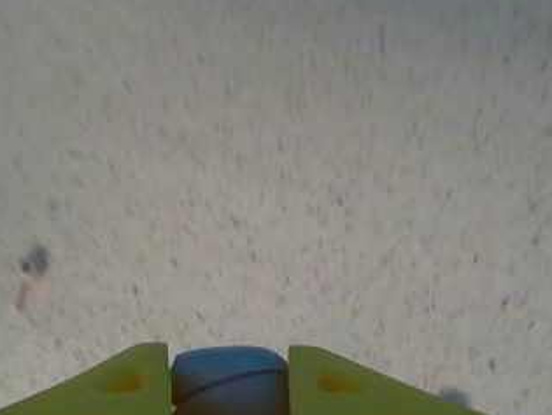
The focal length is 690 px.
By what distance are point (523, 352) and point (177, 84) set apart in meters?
0.238

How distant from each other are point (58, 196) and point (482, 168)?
243 mm

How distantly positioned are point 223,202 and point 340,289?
0.265 feet

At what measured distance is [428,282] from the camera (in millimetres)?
372

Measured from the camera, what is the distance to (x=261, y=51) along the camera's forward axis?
1.345ft

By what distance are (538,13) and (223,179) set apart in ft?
0.677

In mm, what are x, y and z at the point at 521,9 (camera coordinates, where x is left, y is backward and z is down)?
(-143, -400, -116)

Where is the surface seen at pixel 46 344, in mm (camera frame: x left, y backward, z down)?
(128, -384, 76)

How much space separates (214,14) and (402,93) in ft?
0.411

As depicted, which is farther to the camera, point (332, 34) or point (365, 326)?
point (332, 34)

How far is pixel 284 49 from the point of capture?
409mm

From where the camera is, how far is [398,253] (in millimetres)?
377

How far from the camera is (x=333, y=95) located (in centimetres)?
39.9

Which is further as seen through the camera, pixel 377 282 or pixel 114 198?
pixel 114 198

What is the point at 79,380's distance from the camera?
0.081 metres

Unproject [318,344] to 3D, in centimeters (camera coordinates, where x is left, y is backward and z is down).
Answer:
(-2.1, -37.2, 7.0)

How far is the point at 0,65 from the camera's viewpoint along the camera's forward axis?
1.396 ft

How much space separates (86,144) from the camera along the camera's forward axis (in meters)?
0.408

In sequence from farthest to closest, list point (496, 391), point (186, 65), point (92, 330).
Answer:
point (186, 65), point (92, 330), point (496, 391)

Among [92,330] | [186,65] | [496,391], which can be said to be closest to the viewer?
[496,391]

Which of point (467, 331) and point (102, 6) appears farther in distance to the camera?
point (102, 6)

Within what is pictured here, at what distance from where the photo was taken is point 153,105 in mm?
409

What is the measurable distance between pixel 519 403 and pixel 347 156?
5.92 inches
